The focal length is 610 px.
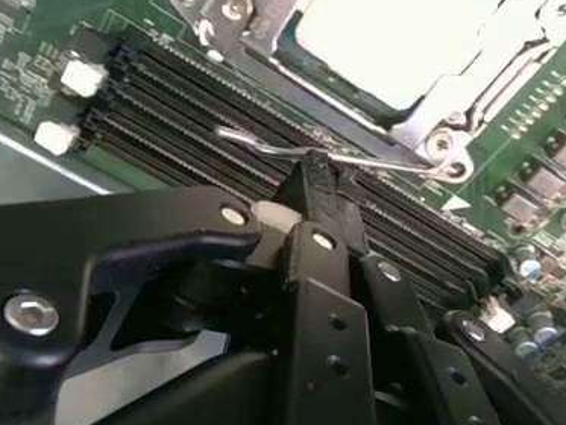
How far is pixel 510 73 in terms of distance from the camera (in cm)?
16.3

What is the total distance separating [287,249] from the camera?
115 mm

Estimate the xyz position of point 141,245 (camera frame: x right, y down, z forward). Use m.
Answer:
(-0.021, 0.005, 0.091)

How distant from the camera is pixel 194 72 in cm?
17.0

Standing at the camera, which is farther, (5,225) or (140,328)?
(140,328)

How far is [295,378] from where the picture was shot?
76mm

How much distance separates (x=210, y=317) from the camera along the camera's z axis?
10.9cm

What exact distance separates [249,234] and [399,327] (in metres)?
0.031

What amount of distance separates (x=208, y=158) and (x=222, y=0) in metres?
0.048

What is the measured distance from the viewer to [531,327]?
214 mm

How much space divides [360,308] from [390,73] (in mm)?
84

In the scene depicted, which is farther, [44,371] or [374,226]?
[374,226]

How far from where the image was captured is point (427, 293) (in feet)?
0.686

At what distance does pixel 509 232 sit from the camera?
7.75 inches

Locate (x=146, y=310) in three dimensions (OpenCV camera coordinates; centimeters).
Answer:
(-2.4, 1.7, 10.5)

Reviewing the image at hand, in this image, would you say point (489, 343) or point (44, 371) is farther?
point (489, 343)

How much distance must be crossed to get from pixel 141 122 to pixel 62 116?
0.023 m

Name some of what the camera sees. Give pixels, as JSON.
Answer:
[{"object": "thin wire locking lever", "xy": [401, 163]}]
